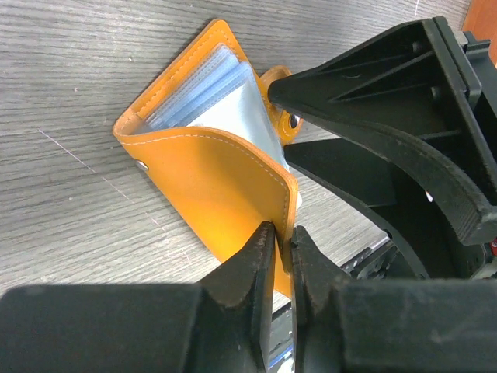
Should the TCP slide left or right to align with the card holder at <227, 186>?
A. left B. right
A.
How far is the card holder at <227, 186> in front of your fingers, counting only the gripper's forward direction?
0.6 centimeters
